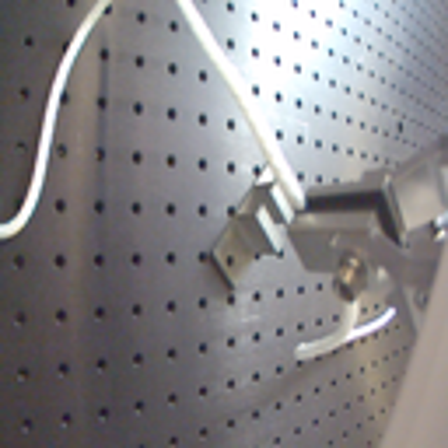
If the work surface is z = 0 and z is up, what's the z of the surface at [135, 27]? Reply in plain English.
It's 0.0 in up.
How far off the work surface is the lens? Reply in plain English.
The camera is at 8.7 in.
